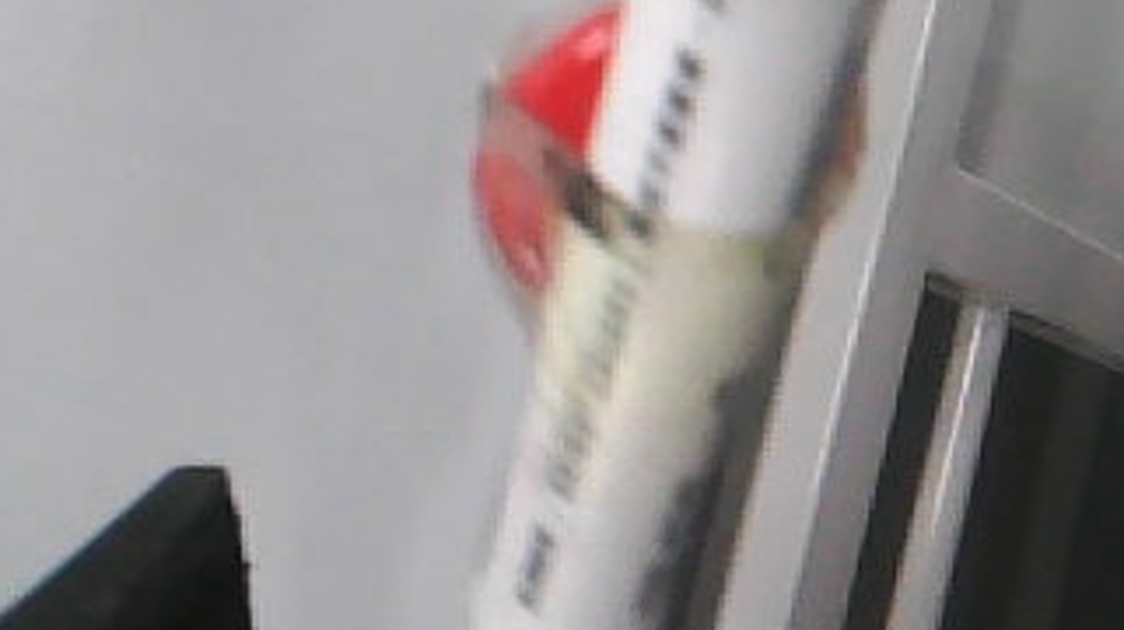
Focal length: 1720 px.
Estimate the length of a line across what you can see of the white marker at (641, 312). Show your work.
Actual span ≈ 1.5 cm
Edge pixels: (552, 286), (770, 352)
Span in the image = √((770 − 552)² + (352 − 286)²) = 228 px
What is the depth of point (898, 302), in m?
0.295
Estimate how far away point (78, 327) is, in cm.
18.0
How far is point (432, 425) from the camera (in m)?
0.220
